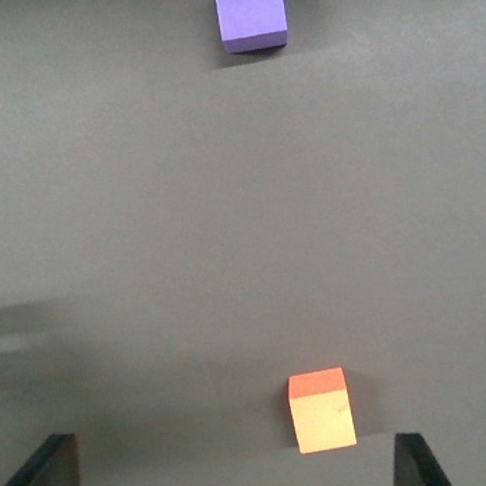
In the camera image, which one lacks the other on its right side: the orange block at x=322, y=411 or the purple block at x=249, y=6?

the orange block

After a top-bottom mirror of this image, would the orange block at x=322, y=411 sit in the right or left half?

right

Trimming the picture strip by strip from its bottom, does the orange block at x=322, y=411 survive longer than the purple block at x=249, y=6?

no

